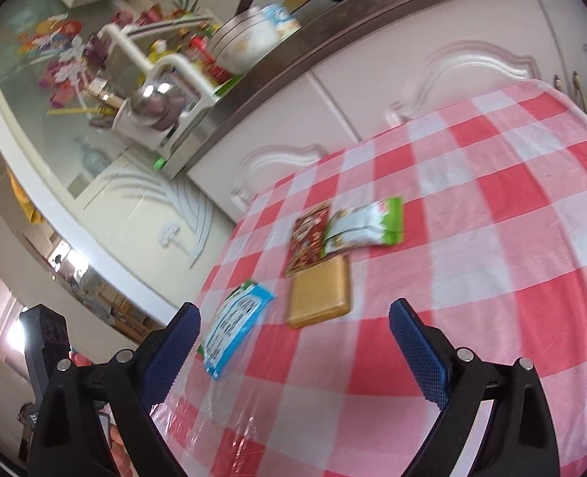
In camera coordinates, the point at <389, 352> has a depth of 5.4 inches.
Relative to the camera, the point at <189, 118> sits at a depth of 16.7 inches.
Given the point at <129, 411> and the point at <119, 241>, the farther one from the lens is the point at <119, 241>.
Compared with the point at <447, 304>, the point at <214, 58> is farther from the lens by 8.1 inches.
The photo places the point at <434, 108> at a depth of 11.1 inches.
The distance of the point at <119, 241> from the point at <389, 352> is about 23.5 inches.
